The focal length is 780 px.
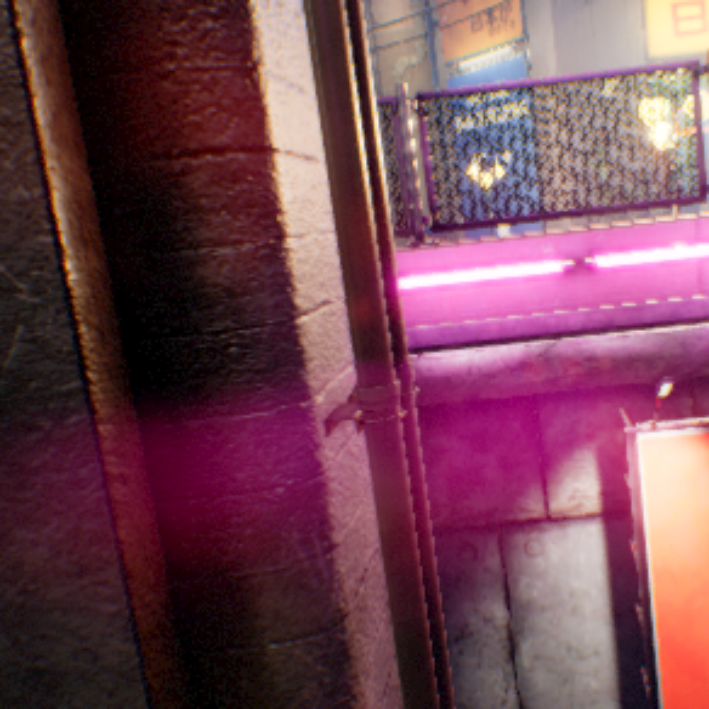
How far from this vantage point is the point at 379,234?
14.8ft

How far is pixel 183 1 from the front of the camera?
3601 mm

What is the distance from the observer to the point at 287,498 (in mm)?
3968

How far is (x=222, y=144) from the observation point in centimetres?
370

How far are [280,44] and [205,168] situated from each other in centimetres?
87

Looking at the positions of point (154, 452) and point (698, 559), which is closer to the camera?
point (154, 452)

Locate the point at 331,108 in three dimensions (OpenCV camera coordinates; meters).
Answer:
(-0.09, -1.22, 3.89)

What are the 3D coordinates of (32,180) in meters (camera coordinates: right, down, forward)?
(-1.27, -0.71, 3.46)

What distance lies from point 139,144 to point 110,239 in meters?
0.46

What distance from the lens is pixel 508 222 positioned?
649 centimetres

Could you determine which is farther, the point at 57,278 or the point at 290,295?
the point at 290,295

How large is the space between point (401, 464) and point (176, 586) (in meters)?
1.25

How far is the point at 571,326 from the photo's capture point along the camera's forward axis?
5577 millimetres

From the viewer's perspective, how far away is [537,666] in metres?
6.29

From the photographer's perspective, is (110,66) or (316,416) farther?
(316,416)

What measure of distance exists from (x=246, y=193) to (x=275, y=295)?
49 centimetres

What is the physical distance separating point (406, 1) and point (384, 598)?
66.5 feet

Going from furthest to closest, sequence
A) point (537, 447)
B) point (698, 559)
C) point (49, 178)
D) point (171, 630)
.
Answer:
point (537, 447) → point (698, 559) → point (171, 630) → point (49, 178)

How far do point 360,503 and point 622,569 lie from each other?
2596mm

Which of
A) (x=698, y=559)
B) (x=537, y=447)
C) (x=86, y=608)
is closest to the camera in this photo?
(x=86, y=608)

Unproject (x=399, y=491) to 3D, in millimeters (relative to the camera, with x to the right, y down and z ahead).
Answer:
(268, 733, 4201)

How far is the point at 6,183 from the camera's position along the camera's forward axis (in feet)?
11.4

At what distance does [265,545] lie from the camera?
13.1 ft
